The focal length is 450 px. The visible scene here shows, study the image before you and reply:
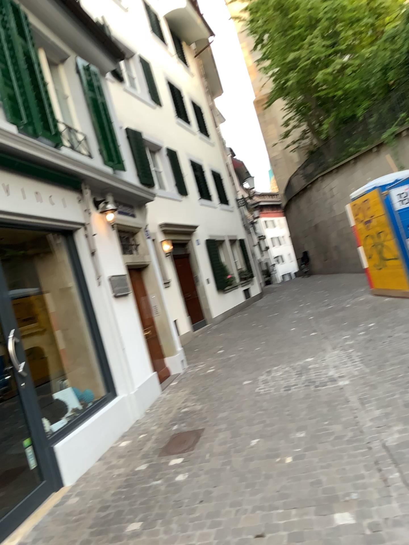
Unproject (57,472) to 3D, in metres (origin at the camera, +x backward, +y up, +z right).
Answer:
(-3.84, -1.71, -1.25)

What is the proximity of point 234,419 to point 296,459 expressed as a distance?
123 centimetres

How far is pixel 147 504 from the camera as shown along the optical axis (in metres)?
3.18

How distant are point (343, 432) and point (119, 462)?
2004mm

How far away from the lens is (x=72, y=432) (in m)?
4.26

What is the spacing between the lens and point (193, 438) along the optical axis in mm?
4207

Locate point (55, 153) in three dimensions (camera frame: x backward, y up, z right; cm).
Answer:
(-469, 122, -155)

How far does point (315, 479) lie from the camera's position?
9.58 feet

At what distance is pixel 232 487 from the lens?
3.11 m

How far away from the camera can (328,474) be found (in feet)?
9.61

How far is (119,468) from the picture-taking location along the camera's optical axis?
397 centimetres

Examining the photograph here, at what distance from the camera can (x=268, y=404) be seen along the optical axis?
4.60 meters

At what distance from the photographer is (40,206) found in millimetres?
4551

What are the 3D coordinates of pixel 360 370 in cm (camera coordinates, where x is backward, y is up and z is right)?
(-492, -108, 168)
